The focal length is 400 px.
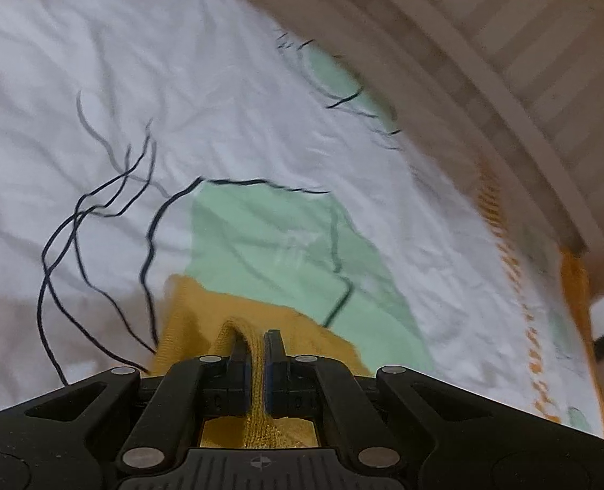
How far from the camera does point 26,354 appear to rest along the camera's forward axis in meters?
0.123

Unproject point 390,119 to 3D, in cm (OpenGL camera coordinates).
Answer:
(16.5, 22.8, -69.2)

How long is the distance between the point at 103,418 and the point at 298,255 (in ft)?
0.692

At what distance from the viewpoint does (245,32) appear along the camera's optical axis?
0.503m

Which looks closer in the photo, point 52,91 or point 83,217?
point 83,217

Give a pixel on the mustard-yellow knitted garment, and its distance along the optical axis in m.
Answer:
(211, 315), 0.201 m

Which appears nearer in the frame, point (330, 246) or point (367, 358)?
point (367, 358)

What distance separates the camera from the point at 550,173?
3.183 feet

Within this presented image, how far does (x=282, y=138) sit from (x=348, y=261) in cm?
14.3

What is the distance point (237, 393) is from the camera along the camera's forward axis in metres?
0.099

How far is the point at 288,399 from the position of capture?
10.4 cm

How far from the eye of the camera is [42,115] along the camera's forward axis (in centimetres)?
19.5

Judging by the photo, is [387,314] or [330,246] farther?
[330,246]

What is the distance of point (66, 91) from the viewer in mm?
221

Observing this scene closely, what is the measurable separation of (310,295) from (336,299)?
20 millimetres

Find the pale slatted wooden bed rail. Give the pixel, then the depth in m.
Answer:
(452, 15), 0.844 m

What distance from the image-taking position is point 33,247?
0.150 meters

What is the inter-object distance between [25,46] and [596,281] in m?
1.443

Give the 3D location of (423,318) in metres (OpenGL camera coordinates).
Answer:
(0.113, -0.068, -0.355)
